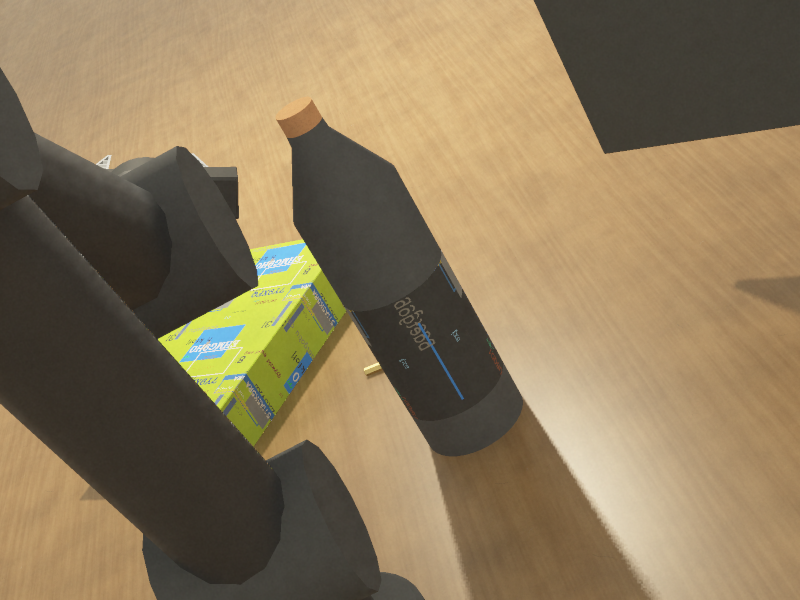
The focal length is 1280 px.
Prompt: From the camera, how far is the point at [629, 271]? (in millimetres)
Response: 1142 millimeters

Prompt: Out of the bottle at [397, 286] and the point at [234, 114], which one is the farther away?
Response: the point at [234, 114]

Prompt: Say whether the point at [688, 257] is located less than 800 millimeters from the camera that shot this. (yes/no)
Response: no

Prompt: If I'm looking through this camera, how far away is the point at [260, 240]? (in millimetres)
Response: 1601 millimeters

